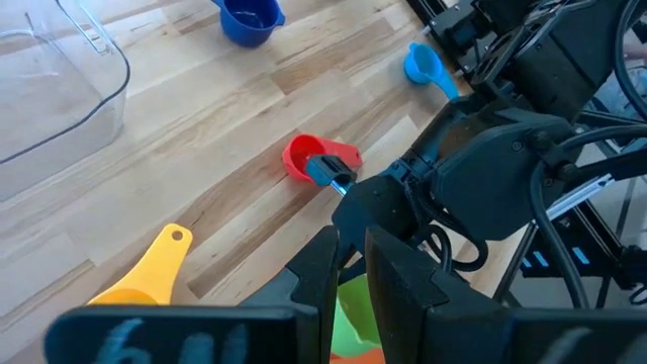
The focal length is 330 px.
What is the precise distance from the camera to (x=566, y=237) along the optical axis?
72.8 centimetres

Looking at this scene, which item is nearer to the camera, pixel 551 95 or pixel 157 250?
pixel 551 95

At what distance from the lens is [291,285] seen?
6.6 cm

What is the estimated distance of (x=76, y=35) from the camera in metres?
0.36

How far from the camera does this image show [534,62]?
0.23 m

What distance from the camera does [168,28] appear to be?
1.342ft

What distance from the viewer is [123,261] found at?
1.052ft

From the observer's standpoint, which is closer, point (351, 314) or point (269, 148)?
point (351, 314)

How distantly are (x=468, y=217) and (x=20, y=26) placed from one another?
0.46 metres

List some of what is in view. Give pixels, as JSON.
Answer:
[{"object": "red plastic cup", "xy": [302, 157]}]

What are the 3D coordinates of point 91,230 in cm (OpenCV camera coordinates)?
(-22.8, 4.4, 31.6)

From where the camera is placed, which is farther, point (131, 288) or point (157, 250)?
point (157, 250)

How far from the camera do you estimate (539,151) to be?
0.18 m

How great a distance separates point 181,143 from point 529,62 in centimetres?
34.6

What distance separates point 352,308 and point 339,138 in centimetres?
24.1

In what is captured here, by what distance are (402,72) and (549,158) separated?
0.45 metres

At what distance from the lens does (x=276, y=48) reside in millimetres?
476

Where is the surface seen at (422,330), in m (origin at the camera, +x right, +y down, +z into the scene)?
(0.018, 0.027, 0.061)
